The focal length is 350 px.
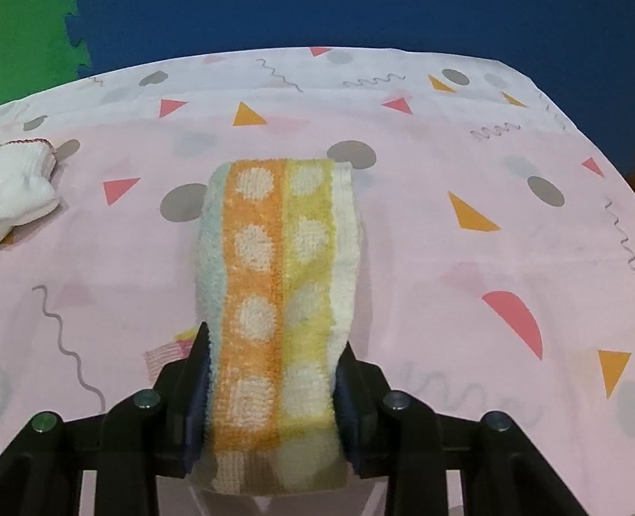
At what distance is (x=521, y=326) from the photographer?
13.8cm

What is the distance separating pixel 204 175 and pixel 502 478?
7.80 inches

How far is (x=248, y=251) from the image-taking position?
112 mm

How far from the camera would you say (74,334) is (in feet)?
0.41

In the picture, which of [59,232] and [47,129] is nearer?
[59,232]

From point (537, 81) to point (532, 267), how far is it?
0.38 metres

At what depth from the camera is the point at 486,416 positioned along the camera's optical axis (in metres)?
0.07

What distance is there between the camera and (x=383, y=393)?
0.274ft

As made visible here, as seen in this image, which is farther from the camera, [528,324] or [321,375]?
[528,324]

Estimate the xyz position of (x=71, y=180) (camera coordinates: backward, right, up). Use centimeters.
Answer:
(-19.0, -16.6, 5.2)

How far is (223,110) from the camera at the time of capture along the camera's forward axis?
0.24 meters

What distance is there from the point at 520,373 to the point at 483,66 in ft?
1.20

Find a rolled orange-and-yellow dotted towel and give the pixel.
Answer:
(276, 257)

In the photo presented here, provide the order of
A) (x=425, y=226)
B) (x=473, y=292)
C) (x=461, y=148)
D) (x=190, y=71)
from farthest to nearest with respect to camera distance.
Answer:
(x=190, y=71)
(x=461, y=148)
(x=425, y=226)
(x=473, y=292)

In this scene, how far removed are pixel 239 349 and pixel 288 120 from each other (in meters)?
0.19

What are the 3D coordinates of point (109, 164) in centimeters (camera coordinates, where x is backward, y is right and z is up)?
(-20.1, -14.0, 6.3)

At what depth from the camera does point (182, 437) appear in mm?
65

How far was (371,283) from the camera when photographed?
151 mm
